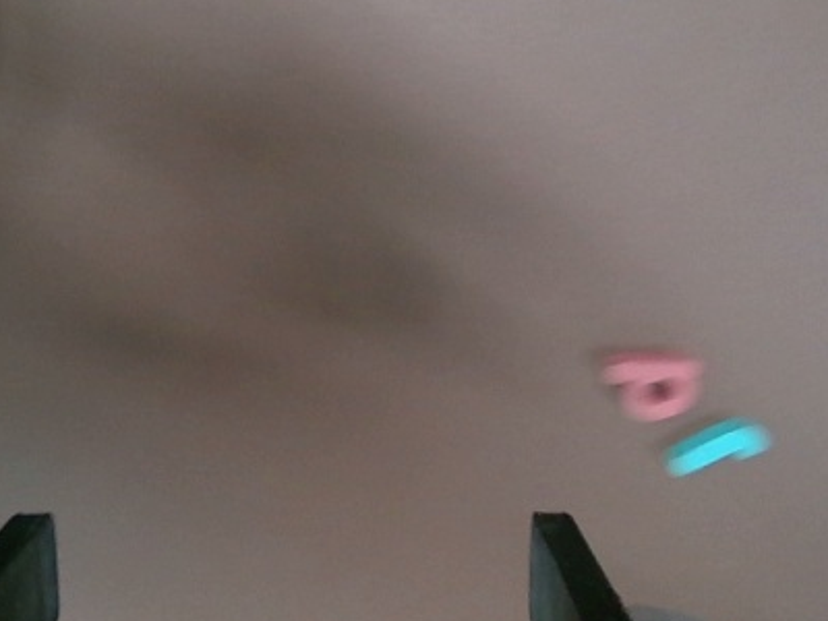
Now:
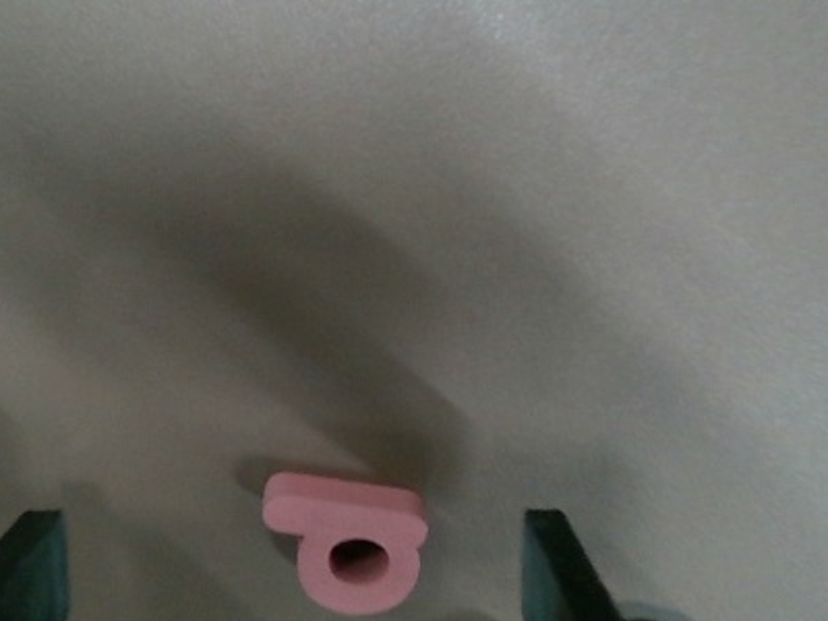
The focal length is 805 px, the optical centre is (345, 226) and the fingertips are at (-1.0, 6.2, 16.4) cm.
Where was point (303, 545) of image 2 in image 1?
[627, 389]
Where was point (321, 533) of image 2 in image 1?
[641, 379]
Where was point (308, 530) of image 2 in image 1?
[633, 378]
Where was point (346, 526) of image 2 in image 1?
[654, 374]
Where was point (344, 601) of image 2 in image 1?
[654, 413]
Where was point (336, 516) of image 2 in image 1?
[648, 369]
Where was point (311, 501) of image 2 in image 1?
[633, 364]
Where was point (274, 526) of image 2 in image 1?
[608, 382]
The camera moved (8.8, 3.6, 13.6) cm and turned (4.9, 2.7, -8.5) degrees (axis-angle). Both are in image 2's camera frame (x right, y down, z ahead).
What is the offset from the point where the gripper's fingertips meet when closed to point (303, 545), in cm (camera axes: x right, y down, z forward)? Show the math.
In image 1: (627, 389)
Lens distortion: small
Without the rotation = (627, 389) rotated by (-4.9, -2.7, 8.5) degrees = (559, 497)
Parallax in x = 559 - 303 = 256 px
Pixels from centre = 559 - 345 = 214 px
Depth = (focal length * move right - pixels from centre * move ahead) / parallax = (805 * 8.8 - 214 * 13.6) / 256 = (7084 - 2910.4) / 256 = 4173.6 / 256 = 16.3 cm
Right of the camera = (x - centre x) * depth / focal length = (303 - 345) * 16.3 / 805 = -0.9 cm
Down from the camera = (y - centre y) * depth / focal length = (545 - 226) * 16.3 / 805 = 6.5 cm
From the fingertips = (right, down, depth) - fingertips = (-0.9, 6.5, 16.3) - (-1.0, 6.2, 16.4) = (0.1, 0.3, -0.1) cm
If I closed now, would that point be between the fingertips? yes
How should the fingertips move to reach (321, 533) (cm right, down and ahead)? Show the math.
In image 1: (641, 379)
Lens distortion: small
Without the rotation = (641, 379) rotated by (-4.9, -2.7, 8.5) degrees = (574, 488)
Parallax in x = 574 - 321 = 253 px
Pixels from centre = 574 - 345 = 229 px
Depth = (focal length * move right - pixels from centre * move ahead) / parallax = (805 * 8.8 - 229 * 13.6) / 253 = (7084 - 3114.4) / 253 = 3969.6 / 253 = 15.7 cm
Right of the camera = (x - centre x) * depth / focal length = (321 - 345) * 15.7 / 805 = -0.5 cm
Down from the camera = (y - centre y) * depth / focal length = (533 - 226) * 15.7 / 805 = 6.0 cm
From the fingertips = (right, down, depth) - fingertips = (-0.5, 6.0, 15.7) - (-1.0, 6.2, 16.4) = (0.5, -0.2, -0.7) cm
If I closed now, would that point be between the fingertips? yes
